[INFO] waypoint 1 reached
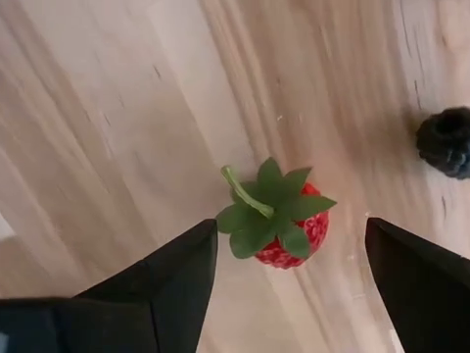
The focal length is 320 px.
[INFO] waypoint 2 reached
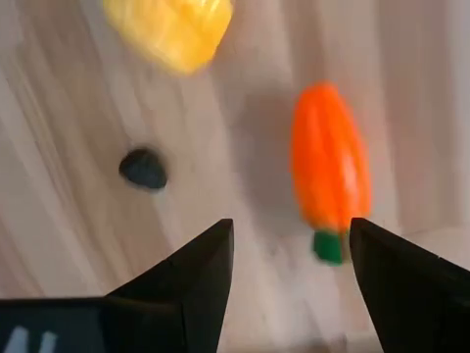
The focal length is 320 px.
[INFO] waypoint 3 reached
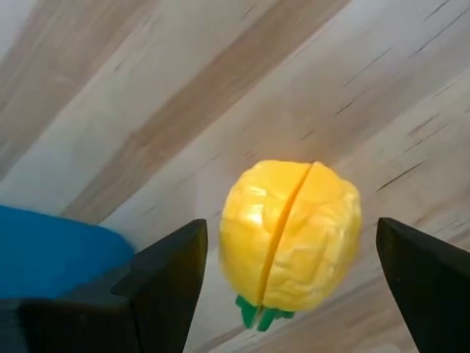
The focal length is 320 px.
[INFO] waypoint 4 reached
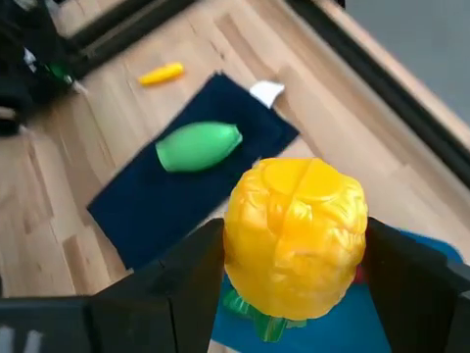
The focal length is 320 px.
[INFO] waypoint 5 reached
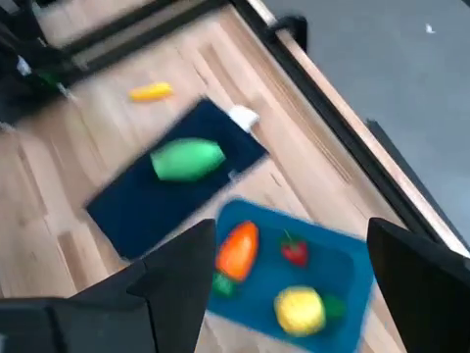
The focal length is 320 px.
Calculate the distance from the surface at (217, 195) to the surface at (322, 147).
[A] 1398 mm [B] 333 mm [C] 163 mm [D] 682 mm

C

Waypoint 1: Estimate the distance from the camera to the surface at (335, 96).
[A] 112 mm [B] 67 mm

A

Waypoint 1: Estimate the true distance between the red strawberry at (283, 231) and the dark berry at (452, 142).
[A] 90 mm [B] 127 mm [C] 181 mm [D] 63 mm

D

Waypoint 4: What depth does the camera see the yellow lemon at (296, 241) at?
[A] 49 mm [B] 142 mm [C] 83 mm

C

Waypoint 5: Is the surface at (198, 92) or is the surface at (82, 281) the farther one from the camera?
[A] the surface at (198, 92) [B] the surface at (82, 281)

A

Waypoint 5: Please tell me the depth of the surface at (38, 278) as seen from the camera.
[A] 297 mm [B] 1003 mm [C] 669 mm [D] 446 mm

D

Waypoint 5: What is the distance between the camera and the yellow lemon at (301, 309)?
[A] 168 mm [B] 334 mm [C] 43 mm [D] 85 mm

B

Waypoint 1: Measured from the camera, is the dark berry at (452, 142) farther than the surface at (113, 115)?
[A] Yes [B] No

B

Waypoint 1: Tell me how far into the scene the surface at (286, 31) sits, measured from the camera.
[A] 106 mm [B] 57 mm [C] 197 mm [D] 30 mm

A

